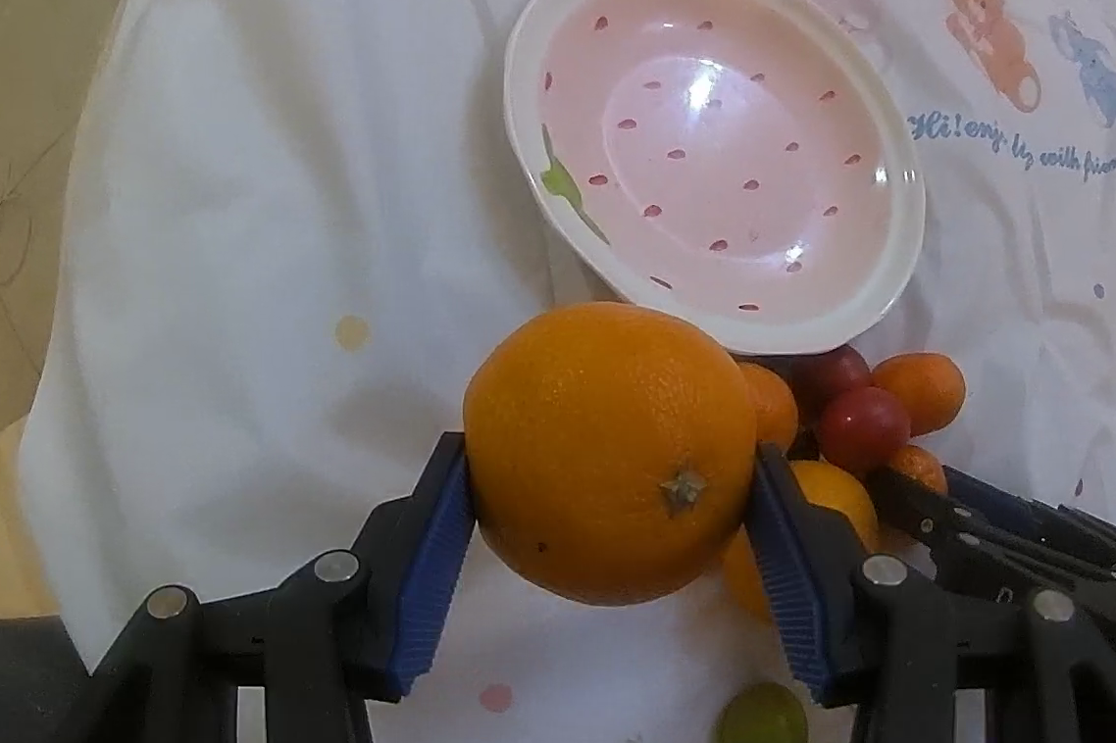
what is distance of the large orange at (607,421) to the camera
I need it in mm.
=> That's 98 millimetres.
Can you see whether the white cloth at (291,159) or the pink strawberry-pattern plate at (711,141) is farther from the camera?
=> The pink strawberry-pattern plate is the more distant one.
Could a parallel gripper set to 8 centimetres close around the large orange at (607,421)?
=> Yes
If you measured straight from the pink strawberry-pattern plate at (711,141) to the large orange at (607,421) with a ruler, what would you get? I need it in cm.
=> Close to 19.2 centimetres.
